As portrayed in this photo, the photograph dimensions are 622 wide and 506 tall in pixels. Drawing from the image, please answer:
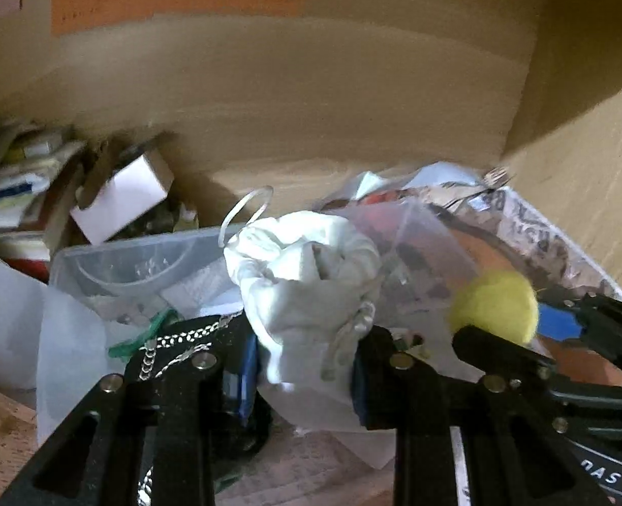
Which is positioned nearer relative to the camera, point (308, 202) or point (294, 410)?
point (294, 410)

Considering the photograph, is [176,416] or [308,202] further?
[308,202]

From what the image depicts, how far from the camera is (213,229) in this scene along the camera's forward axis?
17.9cm

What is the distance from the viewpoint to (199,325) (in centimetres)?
13.7

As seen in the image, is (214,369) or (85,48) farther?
(85,48)

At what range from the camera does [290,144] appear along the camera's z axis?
0.28 metres

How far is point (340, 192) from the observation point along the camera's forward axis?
339 mm

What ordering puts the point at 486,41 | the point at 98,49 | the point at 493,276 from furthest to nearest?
1. the point at 486,41
2. the point at 98,49
3. the point at 493,276

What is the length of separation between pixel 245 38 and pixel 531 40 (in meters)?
0.35

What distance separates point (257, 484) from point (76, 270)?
169 millimetres

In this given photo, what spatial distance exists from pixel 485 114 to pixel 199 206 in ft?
1.17

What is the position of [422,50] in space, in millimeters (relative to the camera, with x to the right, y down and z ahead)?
(111, -194, 243)

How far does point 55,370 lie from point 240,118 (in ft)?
0.77

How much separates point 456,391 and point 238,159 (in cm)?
25.7

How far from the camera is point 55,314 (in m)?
0.13

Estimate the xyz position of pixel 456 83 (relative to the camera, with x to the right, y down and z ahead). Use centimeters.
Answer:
(16.3, -18.2, 28.0)

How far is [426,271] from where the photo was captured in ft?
0.76

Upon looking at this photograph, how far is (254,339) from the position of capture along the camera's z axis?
0.10 m

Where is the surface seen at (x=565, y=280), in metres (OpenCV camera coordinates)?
(0.322, 0.045, 0.298)

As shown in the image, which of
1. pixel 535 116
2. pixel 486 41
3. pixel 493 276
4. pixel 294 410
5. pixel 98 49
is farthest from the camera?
pixel 535 116

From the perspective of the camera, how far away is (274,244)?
128 millimetres

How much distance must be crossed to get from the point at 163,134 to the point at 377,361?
0.791ft

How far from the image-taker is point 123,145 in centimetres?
19.1
